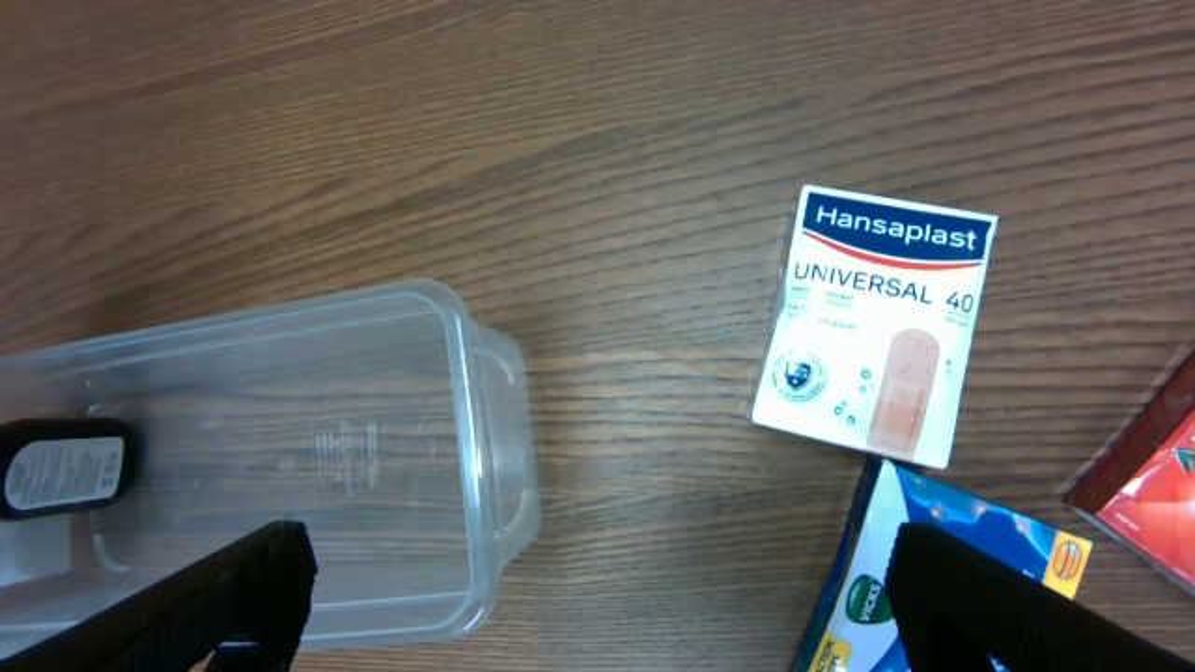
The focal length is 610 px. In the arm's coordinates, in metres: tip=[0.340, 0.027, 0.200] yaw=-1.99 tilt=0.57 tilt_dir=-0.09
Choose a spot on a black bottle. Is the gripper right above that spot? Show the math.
Black bottle: at (68, 458)
Where the gripper would land: (680, 447)
Error right in the picture ≈ -0.324 m
Error up in the picture ≈ -0.010 m
Picture right, in the arm's axes = (cos(yaw), sin(yaw)) = (cos(-1.99), sin(-1.99)) = (-0.407, -0.913)
Picture up, in the arm's axes = (-sin(yaw), cos(yaw)) = (0.913, -0.407)
Move = error right × picture right + error up × picture up = -0.324 × (-0.407, -0.913) + (-0.010) × (0.913, -0.407) = (0.123, 0.300) m
Target = tip + move = (0.340, 0.027) + (0.123, 0.300) = (0.463, 0.327) m
Distance to move = √(0.123² + 0.300²) = 0.324 m
Lined up (within 0.02 m)? 0.324 ≥ 0.02, so no
